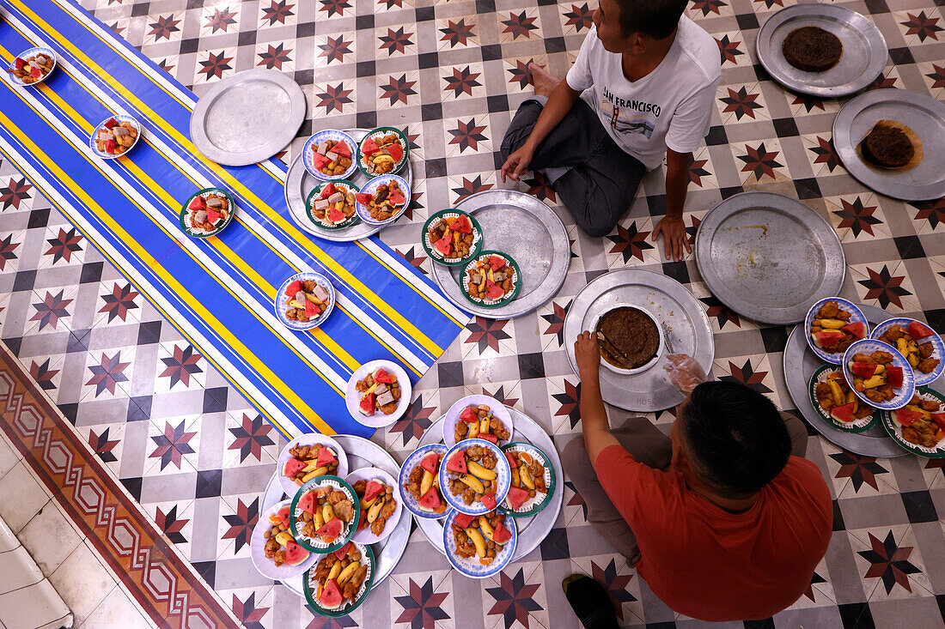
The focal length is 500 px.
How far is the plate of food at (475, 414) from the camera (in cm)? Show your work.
Edges: (443, 424), (513, 425)
True span ≈ 36.8 cm
Span in pixels = √((513 − 443)² + (425 − 424)²) = 70 px
Distance = focal length × true span ÷ span in pixels = 500 × 36.8 ÷ 70 = 262.9 cm
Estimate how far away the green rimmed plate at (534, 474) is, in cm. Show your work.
Edges: (526, 442), (526, 517)
True span ≈ 37.3 cm
Span in pixels = 517 − 442 = 75 px
Distance = focal length × true span ÷ span in pixels = 500 × 37.3 ÷ 75 = 248.7 cm
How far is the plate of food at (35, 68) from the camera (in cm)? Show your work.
Edges: (10, 65), (55, 65)
True span ≈ 33.5 cm
Span in pixels = 55 − 10 = 45 px
Distance = focal length × true span ÷ span in pixels = 500 × 33.5 ÷ 45 = 372.2 cm
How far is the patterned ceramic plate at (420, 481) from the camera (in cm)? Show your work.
Edges: (428, 444), (427, 518)
True span ≈ 38.0 cm
Span in pixels = √((428 − 427)² + (518 − 444)²) = 74 px
Distance = focal length × true span ÷ span in pixels = 500 × 38.0 ÷ 74 = 256.8 cm
